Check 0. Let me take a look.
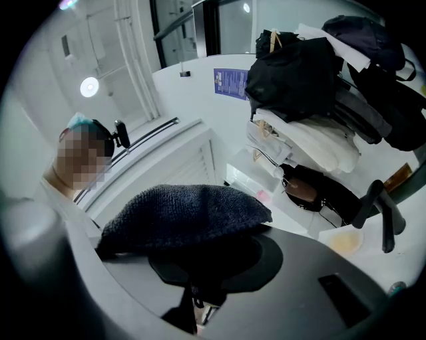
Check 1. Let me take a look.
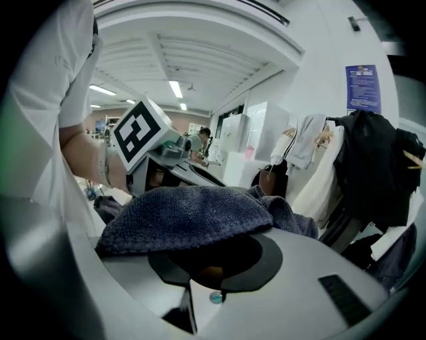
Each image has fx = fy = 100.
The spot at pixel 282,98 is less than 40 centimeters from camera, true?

no

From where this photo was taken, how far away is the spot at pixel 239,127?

134.6 centimeters

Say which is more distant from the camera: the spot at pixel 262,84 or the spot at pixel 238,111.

the spot at pixel 238,111

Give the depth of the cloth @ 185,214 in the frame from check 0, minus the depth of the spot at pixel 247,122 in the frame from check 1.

-120.2 centimeters

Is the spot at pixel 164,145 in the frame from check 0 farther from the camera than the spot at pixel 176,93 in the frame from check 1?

no

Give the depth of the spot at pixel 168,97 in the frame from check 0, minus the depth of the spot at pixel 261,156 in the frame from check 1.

97.1 centimeters

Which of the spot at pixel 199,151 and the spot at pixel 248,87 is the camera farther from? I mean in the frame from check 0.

the spot at pixel 199,151

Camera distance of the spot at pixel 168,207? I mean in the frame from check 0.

8.2 centimeters

